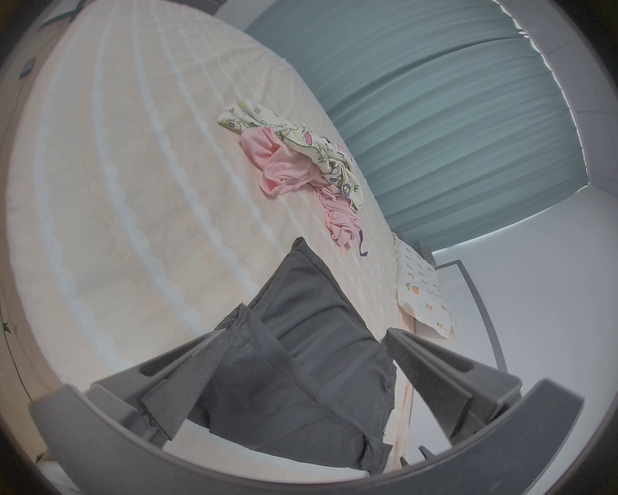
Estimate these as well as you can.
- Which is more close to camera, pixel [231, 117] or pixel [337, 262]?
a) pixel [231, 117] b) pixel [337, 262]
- a)
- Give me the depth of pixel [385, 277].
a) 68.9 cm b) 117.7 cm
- a)
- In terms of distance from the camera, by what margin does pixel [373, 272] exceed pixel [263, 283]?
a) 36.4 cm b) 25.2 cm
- a)
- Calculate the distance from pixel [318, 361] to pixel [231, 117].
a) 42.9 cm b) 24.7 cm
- a)
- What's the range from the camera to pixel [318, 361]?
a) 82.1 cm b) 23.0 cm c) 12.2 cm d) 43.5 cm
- b)
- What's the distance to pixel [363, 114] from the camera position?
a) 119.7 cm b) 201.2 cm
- a)
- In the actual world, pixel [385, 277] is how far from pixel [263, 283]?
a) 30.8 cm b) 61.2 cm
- b)
